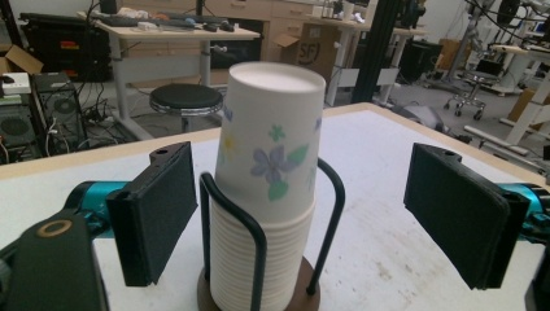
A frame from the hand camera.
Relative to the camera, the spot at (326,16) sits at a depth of 2.31 meters.
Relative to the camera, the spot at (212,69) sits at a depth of 2.64 meters.
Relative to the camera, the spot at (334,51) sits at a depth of 2.63 meters.
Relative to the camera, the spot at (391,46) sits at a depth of 2.66 meters.
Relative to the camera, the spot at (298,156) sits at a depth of 0.15 meters.
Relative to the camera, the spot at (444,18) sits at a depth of 4.21 meters.
